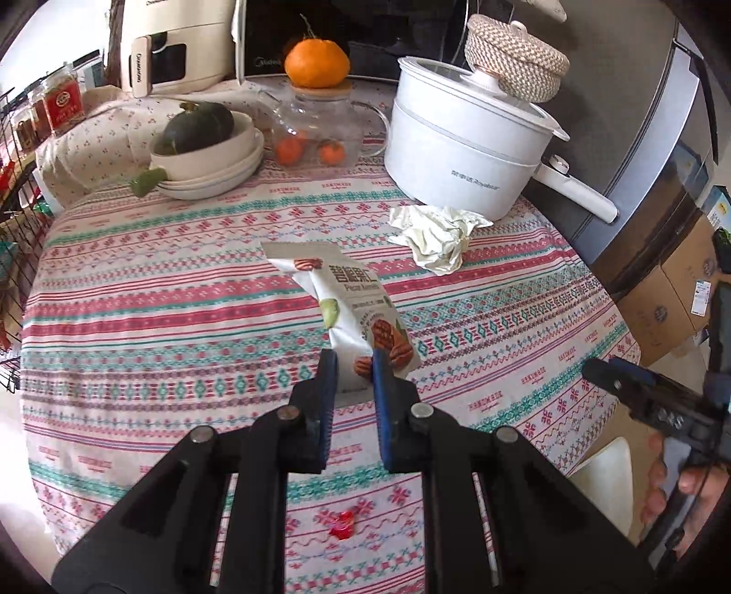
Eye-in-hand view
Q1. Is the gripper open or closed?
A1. The gripper is partly open, with a gap between its two fingertips.

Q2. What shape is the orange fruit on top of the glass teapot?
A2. It is round and slightly flattened.

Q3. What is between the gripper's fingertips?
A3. A snack packet

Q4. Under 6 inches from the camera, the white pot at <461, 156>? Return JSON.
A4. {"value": false}

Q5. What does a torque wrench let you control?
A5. How tightly a bolt is turned

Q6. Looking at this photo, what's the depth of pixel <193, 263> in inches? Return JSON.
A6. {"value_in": 10.2}

